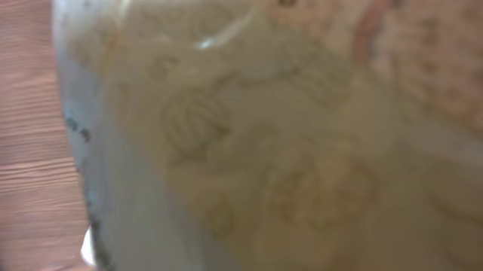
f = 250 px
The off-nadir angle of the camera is 7°.
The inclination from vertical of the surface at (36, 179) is 90°.
